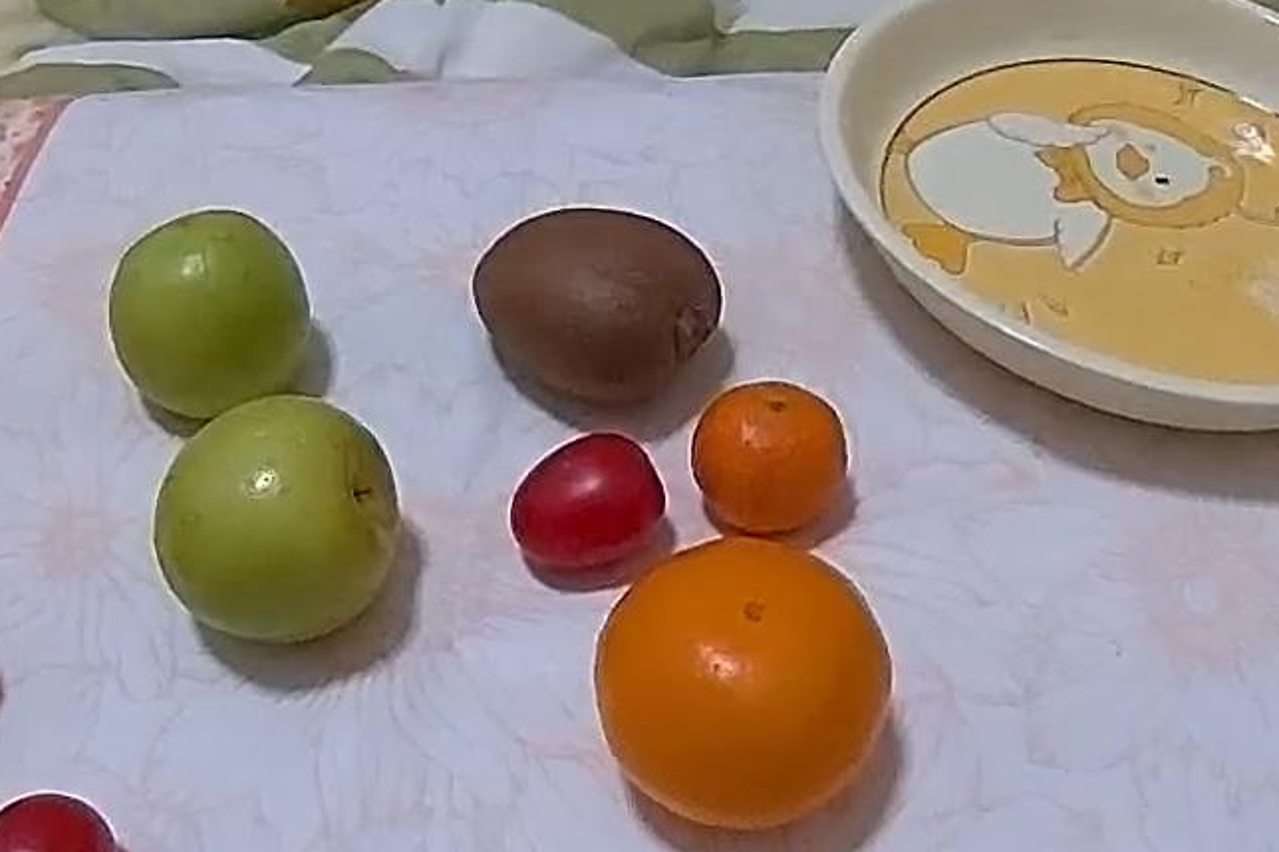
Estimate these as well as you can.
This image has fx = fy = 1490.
If the robot finishes with the apple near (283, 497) and moves on to the small red fruit near (590, 497), is its sideways motion in the image to the left or right?
(a) left (b) right

b

If objects are stored in an array ordered by image column, with index 0 at the left, which gets index 0: the apple or the small red fruit near (590, 497)?
(a) the small red fruit (b) the apple

b

